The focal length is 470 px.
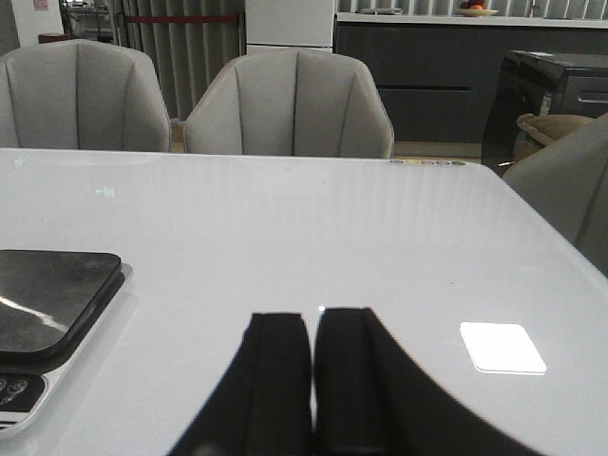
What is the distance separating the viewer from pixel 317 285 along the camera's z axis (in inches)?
18.96

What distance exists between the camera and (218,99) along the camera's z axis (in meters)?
1.098

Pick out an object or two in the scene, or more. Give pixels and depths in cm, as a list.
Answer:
- table (380, 238): 58.0 cm
- scale (47, 314): 36.4 cm

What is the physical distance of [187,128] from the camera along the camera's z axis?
106.8 cm

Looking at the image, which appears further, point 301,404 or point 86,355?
point 86,355

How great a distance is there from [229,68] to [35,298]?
0.859 metres

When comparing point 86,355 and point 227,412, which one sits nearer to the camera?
point 227,412

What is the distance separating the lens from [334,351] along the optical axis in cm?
10.5

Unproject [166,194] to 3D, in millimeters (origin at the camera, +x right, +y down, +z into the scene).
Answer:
(-199, -34, 694)

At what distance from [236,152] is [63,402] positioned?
85.4cm

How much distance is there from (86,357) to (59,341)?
0.041m

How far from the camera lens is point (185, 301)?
0.450 m

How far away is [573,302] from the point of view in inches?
18.38

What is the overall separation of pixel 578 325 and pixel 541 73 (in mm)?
1604

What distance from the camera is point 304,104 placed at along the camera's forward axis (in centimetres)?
114.2

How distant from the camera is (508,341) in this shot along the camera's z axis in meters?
0.411

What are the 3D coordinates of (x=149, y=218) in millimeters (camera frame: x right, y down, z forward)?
(-201, 1, 620)

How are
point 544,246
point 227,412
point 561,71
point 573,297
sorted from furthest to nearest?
point 561,71
point 544,246
point 573,297
point 227,412
